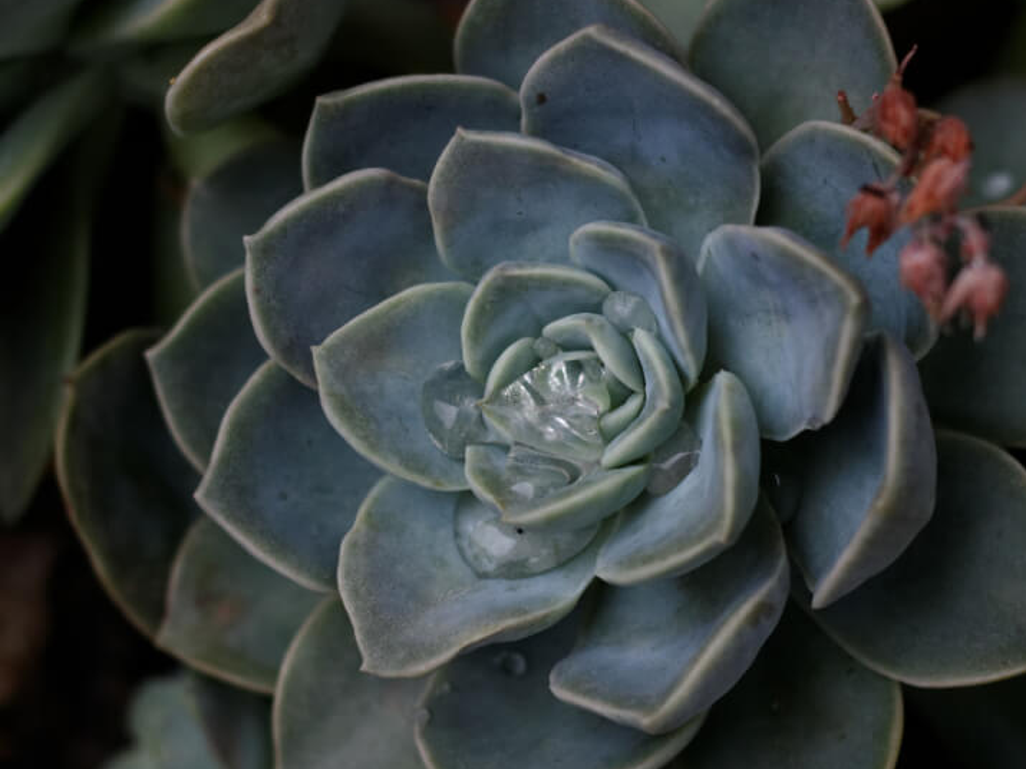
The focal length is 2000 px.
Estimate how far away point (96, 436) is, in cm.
30.4
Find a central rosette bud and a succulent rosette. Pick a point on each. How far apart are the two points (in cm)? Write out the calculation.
Central rosette bud: pixel (556, 415), depth ≈ 26.6 cm
Succulent rosette: pixel (627, 458), depth ≈ 26.1 cm
Gap in the image plane ≈ 1.1 cm
Depth gap = 26.6 - 26.1 = 0.5 cm
Total distance = √(gap in the image plane² + depth gap²) = √(1.1² + 0.5²) = 1.2 cm
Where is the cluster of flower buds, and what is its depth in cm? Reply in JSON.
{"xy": [926, 208], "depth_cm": 23.2}
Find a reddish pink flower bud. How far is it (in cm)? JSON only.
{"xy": [976, 294], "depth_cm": 22.9}
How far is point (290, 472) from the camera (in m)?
0.278
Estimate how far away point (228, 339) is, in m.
0.288
